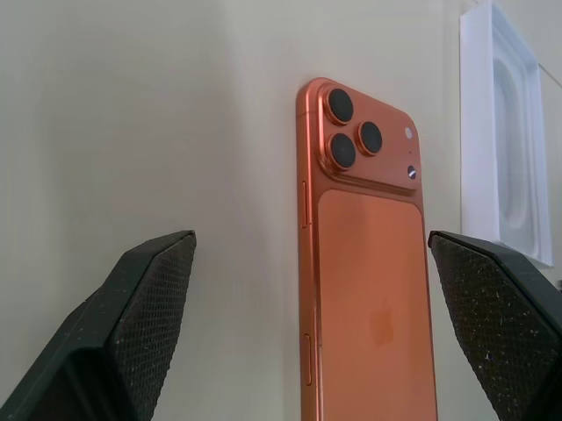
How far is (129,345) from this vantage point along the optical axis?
0.197 ft

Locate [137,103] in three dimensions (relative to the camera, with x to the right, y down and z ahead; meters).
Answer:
(-0.041, -0.031, 0.099)

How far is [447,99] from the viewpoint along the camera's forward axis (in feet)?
0.727

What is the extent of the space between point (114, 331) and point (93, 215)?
1.67 inches

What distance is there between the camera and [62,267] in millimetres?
84

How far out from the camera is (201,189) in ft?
0.355

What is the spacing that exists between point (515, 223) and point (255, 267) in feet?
0.767

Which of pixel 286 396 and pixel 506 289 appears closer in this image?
pixel 506 289

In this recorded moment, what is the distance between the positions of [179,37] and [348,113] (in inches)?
2.69

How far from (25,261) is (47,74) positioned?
4.7cm

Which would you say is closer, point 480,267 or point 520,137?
point 480,267

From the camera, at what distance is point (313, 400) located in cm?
11.6

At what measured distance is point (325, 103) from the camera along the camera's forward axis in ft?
0.434

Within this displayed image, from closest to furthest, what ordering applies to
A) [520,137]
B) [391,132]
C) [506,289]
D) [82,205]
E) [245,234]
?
[506,289] < [82,205] < [245,234] < [391,132] < [520,137]

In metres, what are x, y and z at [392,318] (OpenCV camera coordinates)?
(0.047, 0.045, 0.145)

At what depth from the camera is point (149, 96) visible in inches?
4.01

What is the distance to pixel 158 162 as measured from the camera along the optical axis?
0.330 ft

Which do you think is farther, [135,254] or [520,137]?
[520,137]

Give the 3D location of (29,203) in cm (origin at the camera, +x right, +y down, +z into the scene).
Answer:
(-6.0, -0.2, 8.1)

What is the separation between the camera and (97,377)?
56mm

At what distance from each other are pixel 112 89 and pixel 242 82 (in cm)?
4.6

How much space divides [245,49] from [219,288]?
8.6 centimetres

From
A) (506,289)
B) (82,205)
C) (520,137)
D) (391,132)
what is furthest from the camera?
(520,137)
